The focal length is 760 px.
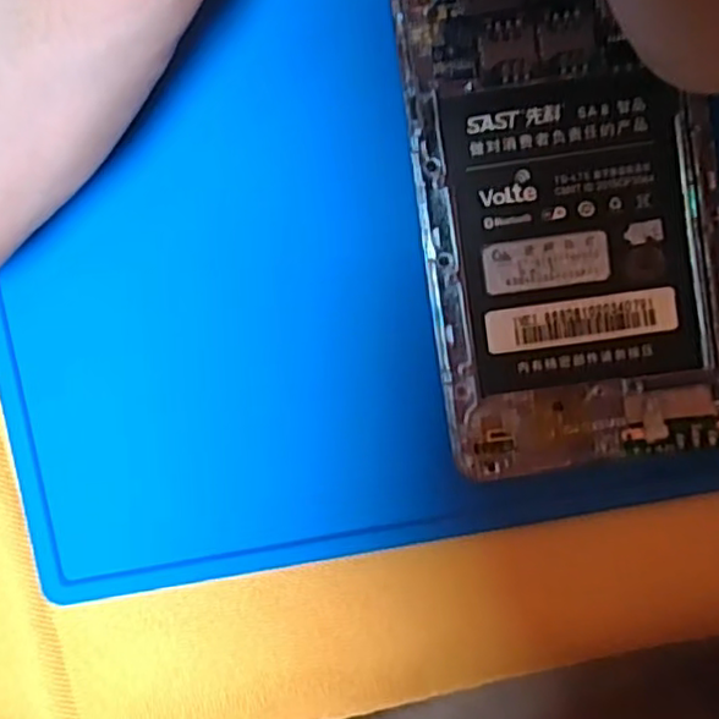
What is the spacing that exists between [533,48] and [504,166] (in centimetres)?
2.8

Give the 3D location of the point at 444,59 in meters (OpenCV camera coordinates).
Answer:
(0.020, -0.071, 0.174)

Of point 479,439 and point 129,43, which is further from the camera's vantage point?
point 479,439

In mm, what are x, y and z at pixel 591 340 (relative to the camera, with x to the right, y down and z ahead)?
(56, -5, 191)

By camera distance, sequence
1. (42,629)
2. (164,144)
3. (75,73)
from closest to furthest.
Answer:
(75,73)
(164,144)
(42,629)

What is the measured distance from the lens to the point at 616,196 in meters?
0.185

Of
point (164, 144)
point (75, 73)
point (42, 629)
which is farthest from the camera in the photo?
point (42, 629)

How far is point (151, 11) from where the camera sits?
127mm

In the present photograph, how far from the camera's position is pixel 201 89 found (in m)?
0.179

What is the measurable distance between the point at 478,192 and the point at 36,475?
0.133 meters

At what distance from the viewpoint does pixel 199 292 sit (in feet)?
0.644

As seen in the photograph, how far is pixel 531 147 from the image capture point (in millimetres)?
182

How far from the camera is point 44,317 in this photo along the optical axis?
0.614 ft

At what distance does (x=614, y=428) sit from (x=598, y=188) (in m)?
0.059

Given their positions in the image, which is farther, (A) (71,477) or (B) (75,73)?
(A) (71,477)

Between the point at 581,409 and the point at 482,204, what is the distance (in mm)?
55

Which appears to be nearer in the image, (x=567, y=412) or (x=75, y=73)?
(x=75, y=73)

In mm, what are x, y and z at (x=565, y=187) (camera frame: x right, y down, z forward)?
(49, -42, 184)

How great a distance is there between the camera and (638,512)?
0.213 metres

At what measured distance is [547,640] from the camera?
8.45 inches

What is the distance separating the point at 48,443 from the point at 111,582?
0.134ft

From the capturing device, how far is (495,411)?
0.192 metres

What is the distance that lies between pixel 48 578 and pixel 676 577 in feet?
0.541
